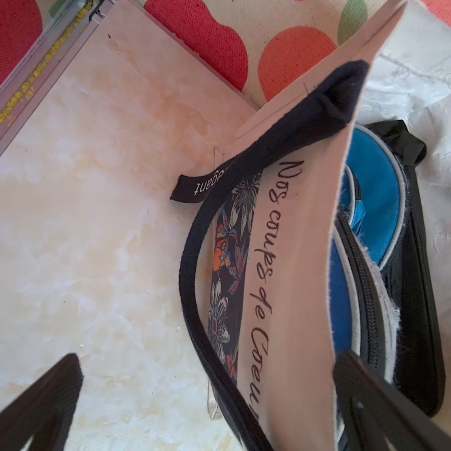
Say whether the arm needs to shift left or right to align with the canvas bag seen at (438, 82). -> right
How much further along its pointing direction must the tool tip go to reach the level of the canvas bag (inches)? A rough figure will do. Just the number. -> 7
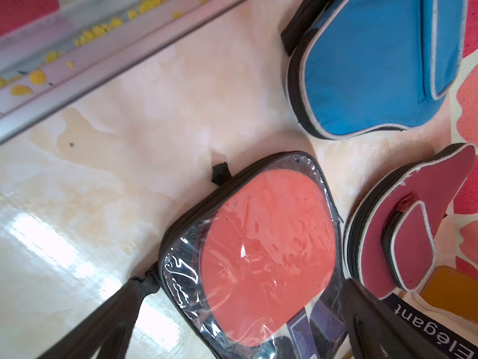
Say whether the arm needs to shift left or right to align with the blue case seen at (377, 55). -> right
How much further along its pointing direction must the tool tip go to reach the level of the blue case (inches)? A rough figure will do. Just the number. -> 6
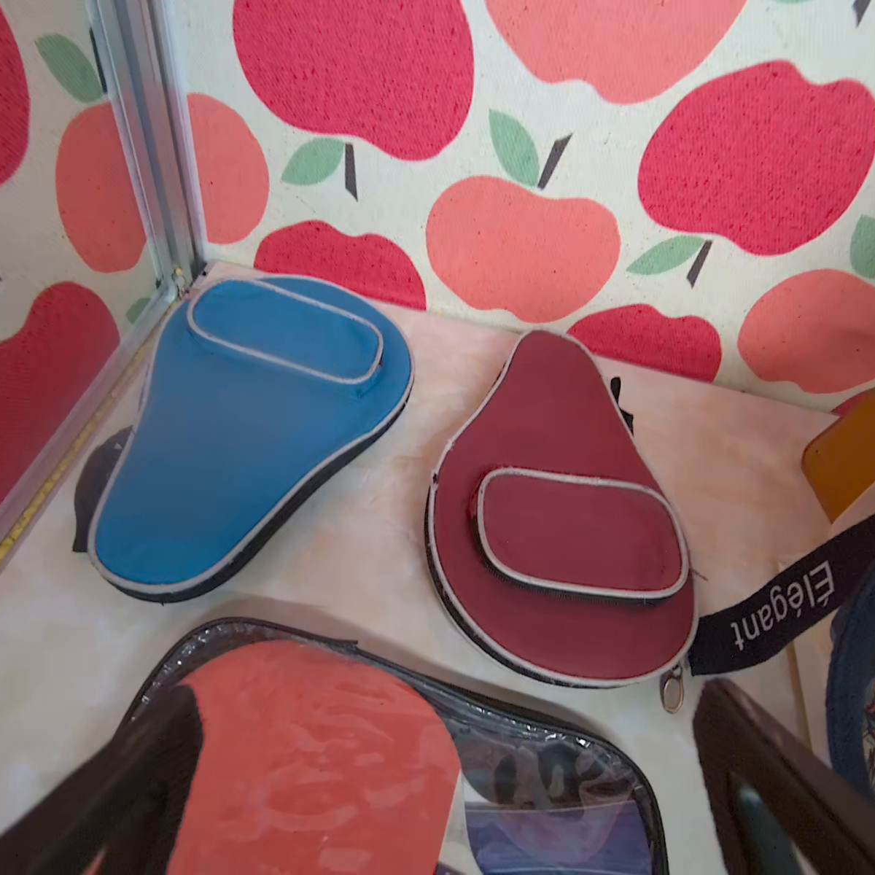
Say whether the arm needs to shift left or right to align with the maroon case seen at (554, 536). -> right
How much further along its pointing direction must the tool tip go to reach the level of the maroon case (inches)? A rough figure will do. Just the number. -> 8
